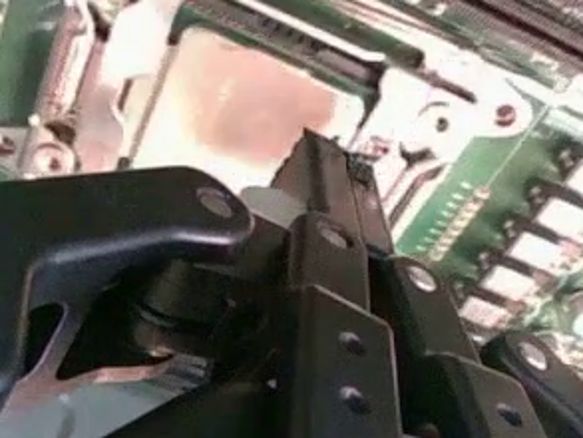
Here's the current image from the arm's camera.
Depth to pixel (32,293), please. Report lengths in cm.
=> 8.4
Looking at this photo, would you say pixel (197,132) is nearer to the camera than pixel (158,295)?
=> no
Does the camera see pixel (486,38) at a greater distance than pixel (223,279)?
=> yes
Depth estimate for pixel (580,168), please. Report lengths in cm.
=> 16.1
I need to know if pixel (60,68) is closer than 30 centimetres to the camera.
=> yes
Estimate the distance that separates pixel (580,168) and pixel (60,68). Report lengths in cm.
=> 10.7
